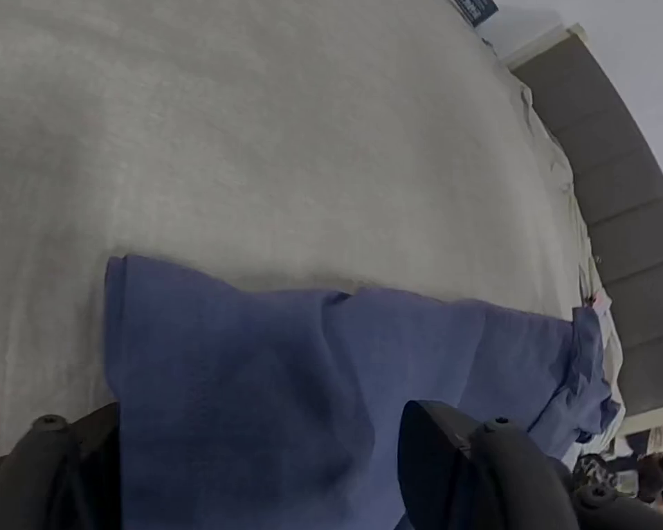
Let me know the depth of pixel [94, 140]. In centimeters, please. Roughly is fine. 11
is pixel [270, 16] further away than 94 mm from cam yes
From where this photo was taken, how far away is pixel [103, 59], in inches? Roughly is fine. 4
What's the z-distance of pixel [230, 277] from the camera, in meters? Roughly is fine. 0.13
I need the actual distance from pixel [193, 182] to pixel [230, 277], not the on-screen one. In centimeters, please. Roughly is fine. 4
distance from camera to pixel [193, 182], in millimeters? 131
